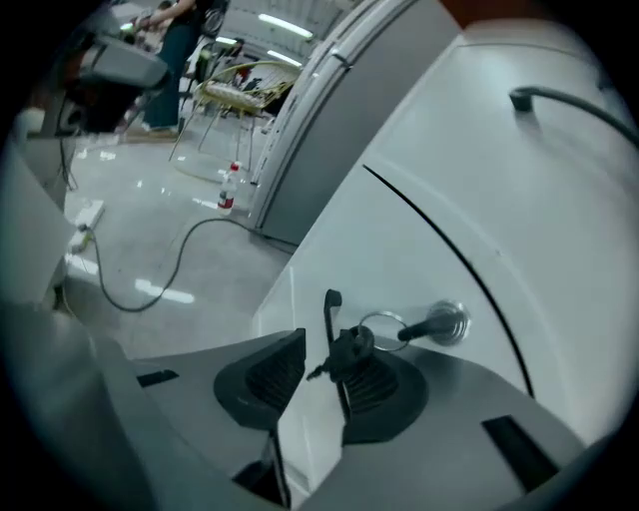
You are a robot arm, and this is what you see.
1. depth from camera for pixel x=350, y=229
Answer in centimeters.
13.8
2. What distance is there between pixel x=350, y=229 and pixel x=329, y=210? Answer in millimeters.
52
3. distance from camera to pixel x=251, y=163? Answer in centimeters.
113.6
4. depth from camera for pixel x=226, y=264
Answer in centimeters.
47.0
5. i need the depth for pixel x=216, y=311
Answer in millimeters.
360
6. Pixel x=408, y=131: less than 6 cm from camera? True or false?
False.
